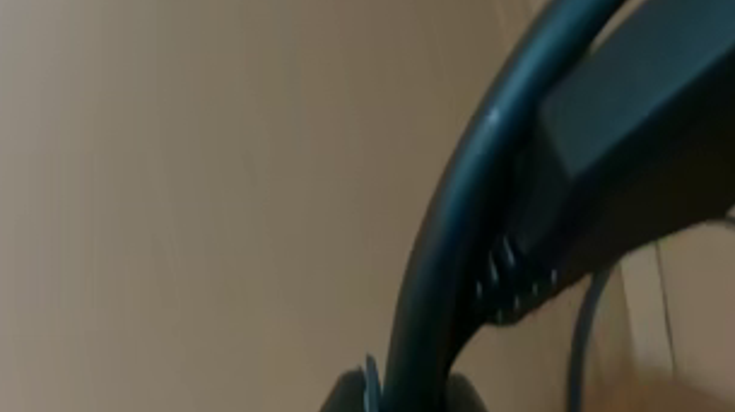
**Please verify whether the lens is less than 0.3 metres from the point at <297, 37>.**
No

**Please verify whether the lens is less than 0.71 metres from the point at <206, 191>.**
Yes

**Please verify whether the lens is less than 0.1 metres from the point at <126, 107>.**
No

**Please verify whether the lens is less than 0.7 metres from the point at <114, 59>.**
Yes

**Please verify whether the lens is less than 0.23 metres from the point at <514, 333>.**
No

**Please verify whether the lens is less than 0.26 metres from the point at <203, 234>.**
No

